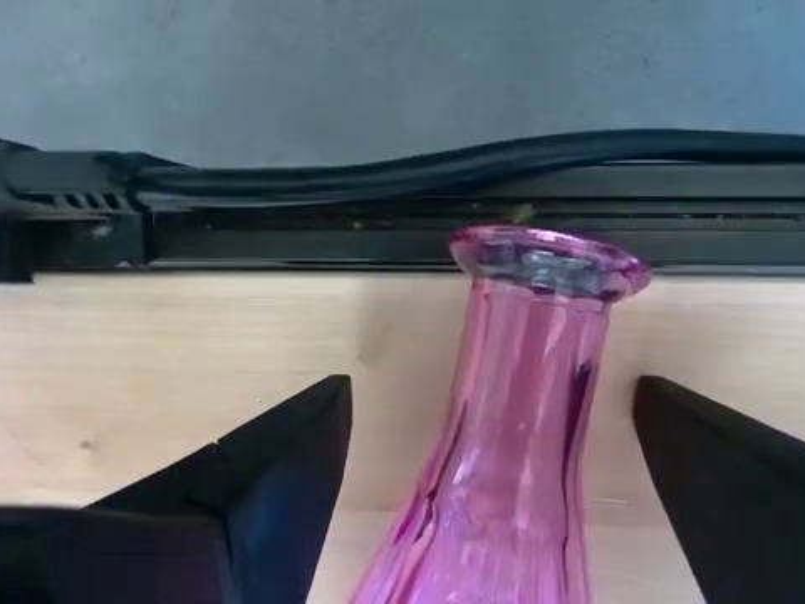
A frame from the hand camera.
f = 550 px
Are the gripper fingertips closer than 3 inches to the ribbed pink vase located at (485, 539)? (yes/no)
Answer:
Yes.
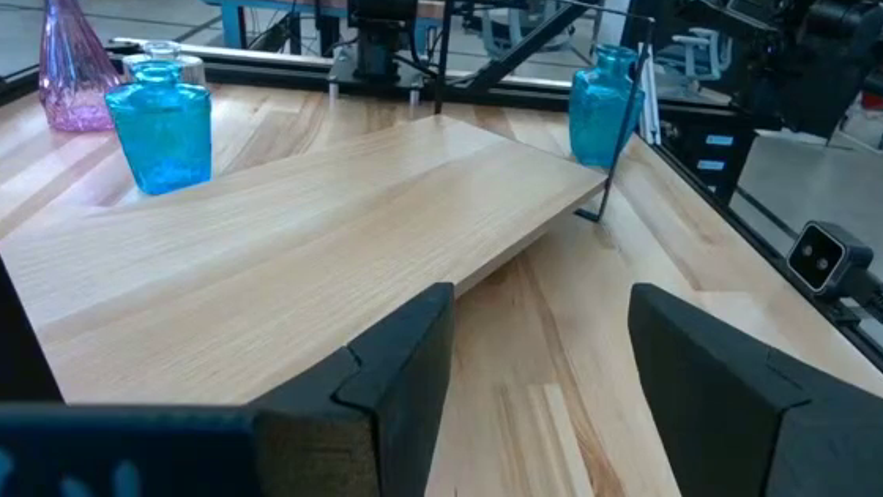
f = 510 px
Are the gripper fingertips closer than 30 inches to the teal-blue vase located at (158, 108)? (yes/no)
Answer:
Yes.
